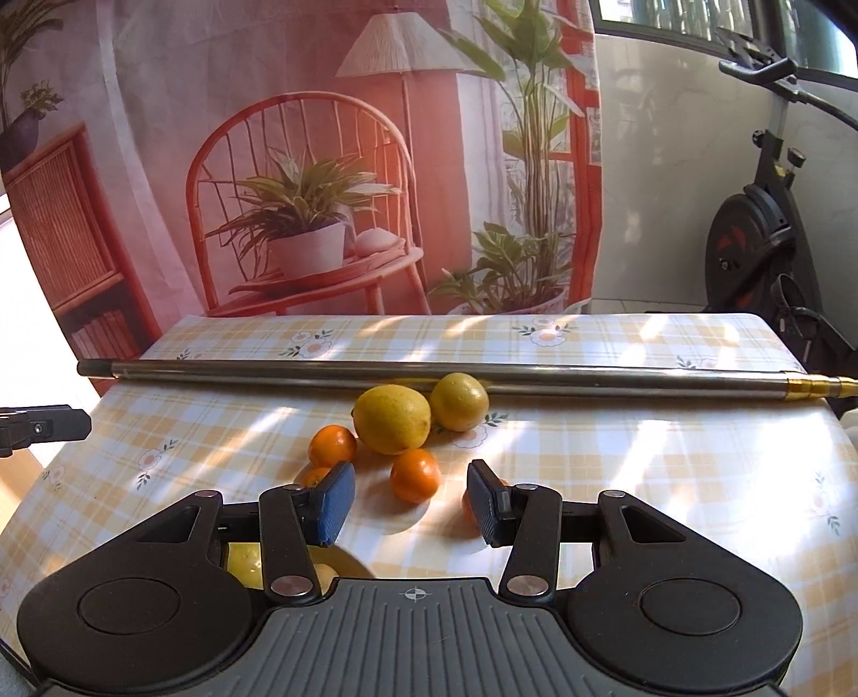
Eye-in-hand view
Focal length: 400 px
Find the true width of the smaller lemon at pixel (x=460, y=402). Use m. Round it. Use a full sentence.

The smaller lemon at pixel (x=460, y=402) measures 0.05 meters across.

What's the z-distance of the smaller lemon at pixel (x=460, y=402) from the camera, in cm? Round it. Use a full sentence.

From where the picture was taken, the smaller lemon at pixel (x=460, y=402) is about 31 centimeters away.

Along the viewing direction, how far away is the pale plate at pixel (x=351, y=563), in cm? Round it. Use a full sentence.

Measured from the camera, the pale plate at pixel (x=351, y=563) is 22 centimeters away.

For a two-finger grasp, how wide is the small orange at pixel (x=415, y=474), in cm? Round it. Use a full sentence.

The width of the small orange at pixel (x=415, y=474) is 4 centimeters.

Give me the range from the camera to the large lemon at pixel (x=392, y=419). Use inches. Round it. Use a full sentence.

From the lens, the large lemon at pixel (x=392, y=419) is about 12 inches away.

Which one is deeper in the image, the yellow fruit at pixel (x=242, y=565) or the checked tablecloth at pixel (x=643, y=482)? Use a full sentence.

Comparing the yellow fruit at pixel (x=242, y=565) and the checked tablecloth at pixel (x=643, y=482), the more distant object is the checked tablecloth.

